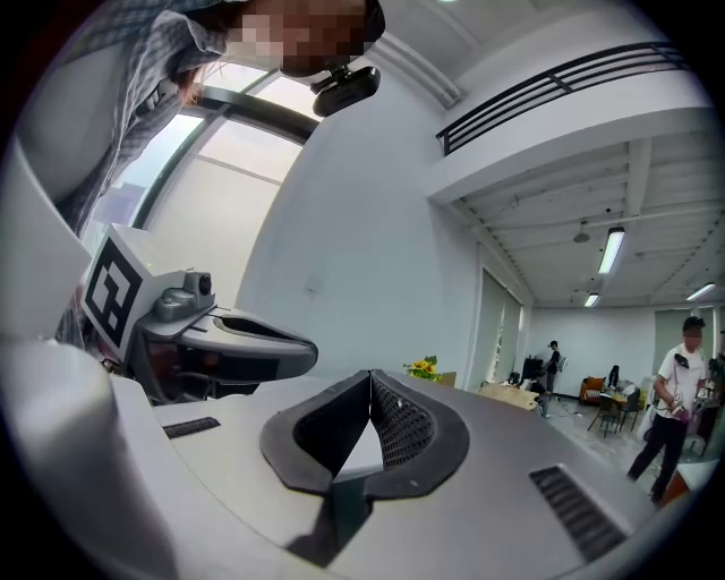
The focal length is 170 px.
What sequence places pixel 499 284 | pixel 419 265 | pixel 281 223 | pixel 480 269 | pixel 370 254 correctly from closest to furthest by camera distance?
pixel 281 223, pixel 370 254, pixel 419 265, pixel 480 269, pixel 499 284

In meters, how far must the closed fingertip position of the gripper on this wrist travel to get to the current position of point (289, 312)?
0.918

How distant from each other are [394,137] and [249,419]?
228.1 centimetres

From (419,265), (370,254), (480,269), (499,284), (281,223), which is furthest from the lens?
(499,284)

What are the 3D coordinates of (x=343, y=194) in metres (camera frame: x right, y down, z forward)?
(-0.180, -0.658, 1.110)

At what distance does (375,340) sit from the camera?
1185 mm

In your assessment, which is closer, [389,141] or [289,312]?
[289,312]

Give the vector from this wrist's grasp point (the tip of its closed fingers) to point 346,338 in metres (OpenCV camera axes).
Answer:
(-0.143, 0.276, 0.965)

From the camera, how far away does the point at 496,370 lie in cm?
326.6

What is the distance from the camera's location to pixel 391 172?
135.5cm

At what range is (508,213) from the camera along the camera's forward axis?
173.2 cm

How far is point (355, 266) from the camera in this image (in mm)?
1136

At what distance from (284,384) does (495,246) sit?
311.2 centimetres

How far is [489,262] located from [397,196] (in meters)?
2.253

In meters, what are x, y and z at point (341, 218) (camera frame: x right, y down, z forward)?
(-0.188, -0.469, 1.096)

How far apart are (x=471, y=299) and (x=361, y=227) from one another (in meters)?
1.723

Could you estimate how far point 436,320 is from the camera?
5.180ft

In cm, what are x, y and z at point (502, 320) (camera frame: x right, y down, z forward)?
(310.9, 76.4, 336.5)

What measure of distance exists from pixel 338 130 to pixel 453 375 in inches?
105.11

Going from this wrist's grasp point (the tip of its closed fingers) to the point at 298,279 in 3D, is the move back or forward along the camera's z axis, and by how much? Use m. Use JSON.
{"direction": "forward", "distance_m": 0.836}

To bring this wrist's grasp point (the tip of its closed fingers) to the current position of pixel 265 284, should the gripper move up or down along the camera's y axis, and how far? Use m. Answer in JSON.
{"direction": "up", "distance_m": 0.067}

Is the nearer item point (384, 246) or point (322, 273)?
point (322, 273)

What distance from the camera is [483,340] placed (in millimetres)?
2756

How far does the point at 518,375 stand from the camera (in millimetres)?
3557

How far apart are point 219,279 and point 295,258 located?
0.556 meters

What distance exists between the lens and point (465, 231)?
1996 mm

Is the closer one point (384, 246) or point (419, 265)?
point (384, 246)
